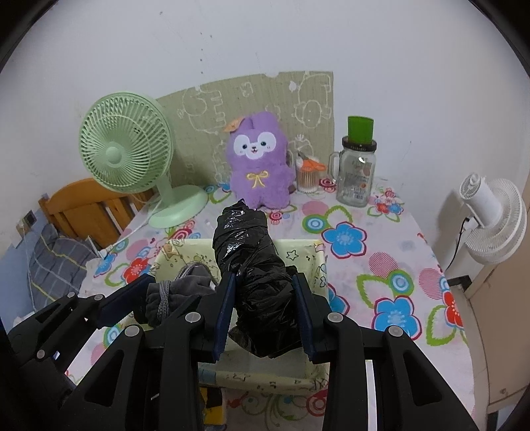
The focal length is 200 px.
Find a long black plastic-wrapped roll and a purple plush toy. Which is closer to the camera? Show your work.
Long black plastic-wrapped roll: pixel (265, 330), depth ~ 10.1 cm
Purple plush toy: pixel (262, 178), depth ~ 40.5 cm
Depths: 10.1 < 40.5
Closer: long black plastic-wrapped roll
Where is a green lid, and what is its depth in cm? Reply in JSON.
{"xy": [359, 126], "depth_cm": 31.3}
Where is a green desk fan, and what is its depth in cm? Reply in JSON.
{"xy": [126, 133], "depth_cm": 26.4}
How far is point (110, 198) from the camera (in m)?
0.591
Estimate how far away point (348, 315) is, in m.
0.238
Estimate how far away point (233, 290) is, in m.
0.108
